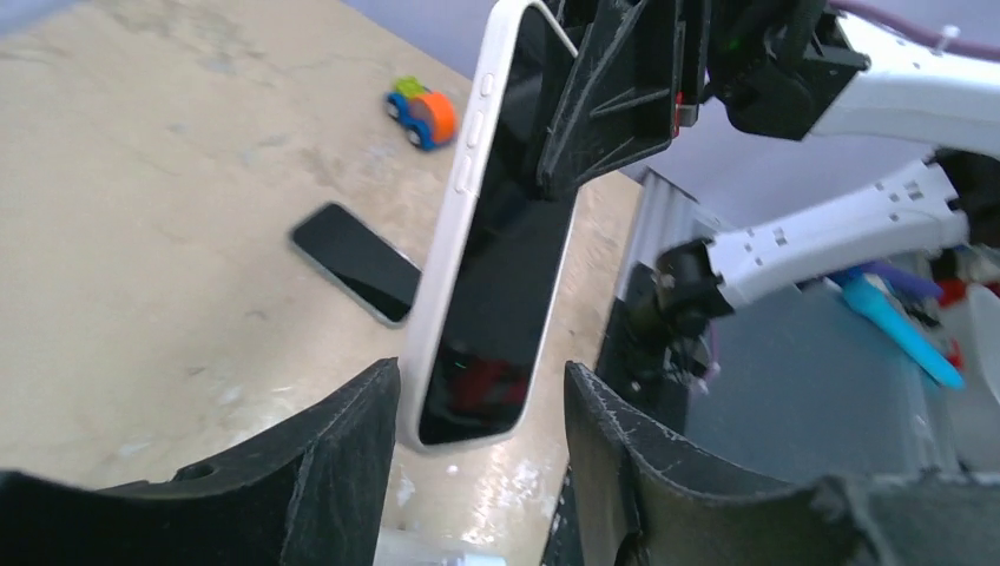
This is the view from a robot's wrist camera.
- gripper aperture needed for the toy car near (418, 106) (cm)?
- Something like 6.6 cm.
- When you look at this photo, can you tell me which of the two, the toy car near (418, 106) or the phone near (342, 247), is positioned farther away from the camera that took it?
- The toy car, by depth.
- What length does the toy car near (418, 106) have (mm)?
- Somewhere around 101 mm.
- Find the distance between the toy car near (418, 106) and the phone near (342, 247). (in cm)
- Somewhere around 21.5 cm.
